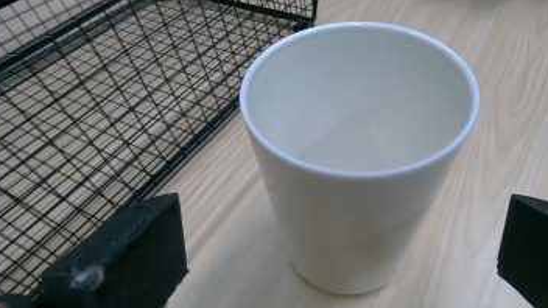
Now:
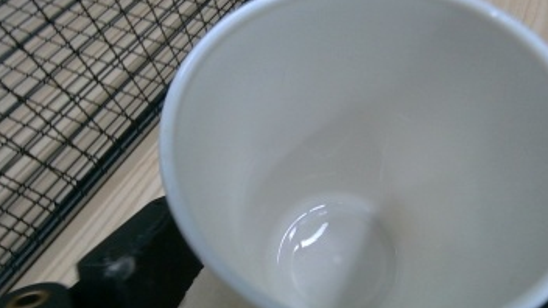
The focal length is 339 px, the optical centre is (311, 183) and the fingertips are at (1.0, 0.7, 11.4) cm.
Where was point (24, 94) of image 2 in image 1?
[117, 116]
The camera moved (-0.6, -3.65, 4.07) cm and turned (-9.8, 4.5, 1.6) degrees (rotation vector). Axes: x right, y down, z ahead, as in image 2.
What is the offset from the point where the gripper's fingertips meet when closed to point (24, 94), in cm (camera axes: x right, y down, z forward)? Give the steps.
In image 1: (117, 116)
Lens distortion: small
With the camera's turn undone = (117, 116) rotated by (9.8, -4.5, -1.6) degrees = (66, 54)
Parallax in x = 66 - 24 = 42 px
Pixels from centre = 66 - 311 = -245 px
Depth = (focal length × move right - pixels from centre × move ahead) / parallax = (339 × (-0.6) - (-245) × 4.07) / 42 = (-203.4 - (-997.15)) / 42 = 793.75 / 42 = 18.9 cm
Right of the camera ≈ -16.2 cm
Down from the camera ≈ -5.1 cm
Offset = (right, down, depth) - fingertips = (-16.2, -5.1, 18.9) - (1.0, 0.7, 11.4) = (-17.2, -5.8, 7.5) cm
Between the fingers? no
